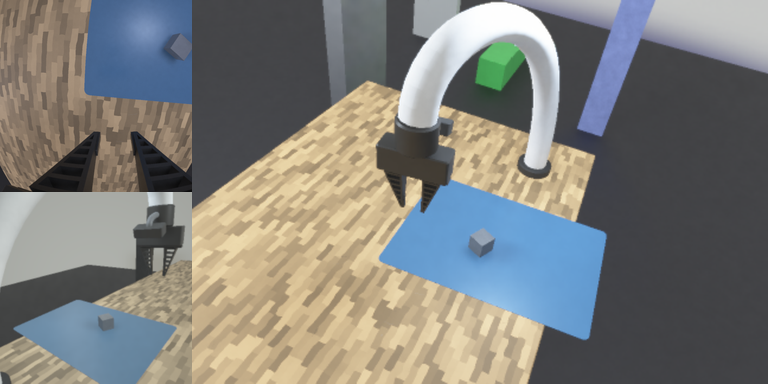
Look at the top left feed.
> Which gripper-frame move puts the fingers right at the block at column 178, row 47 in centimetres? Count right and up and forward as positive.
11.6, 9.5, 12.0
